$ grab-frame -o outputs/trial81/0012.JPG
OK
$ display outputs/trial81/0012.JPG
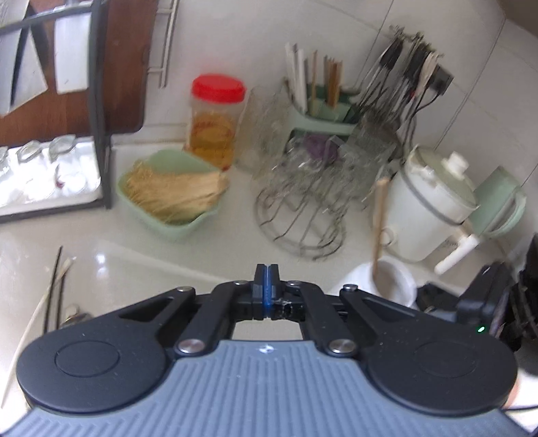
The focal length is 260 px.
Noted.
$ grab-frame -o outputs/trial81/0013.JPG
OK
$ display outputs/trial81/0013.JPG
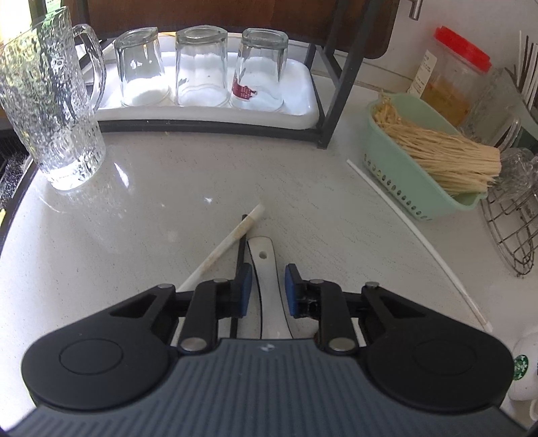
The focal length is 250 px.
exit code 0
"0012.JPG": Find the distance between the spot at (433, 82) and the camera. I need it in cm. approximately 59.2 centimeters
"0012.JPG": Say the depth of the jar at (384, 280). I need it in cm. approximately 27.1 centimeters
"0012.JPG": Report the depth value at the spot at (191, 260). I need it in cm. approximately 33.6 centimeters
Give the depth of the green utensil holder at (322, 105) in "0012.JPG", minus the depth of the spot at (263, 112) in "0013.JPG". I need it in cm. 23.7 centimeters
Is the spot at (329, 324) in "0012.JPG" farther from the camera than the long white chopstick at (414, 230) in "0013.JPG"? no
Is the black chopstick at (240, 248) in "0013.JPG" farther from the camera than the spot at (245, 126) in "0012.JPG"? no
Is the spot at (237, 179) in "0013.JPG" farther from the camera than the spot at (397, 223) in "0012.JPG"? no
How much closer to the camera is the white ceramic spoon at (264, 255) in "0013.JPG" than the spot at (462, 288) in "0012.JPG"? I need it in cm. 27.7 centimeters
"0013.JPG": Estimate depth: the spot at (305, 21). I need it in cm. approximately 20.7 centimeters
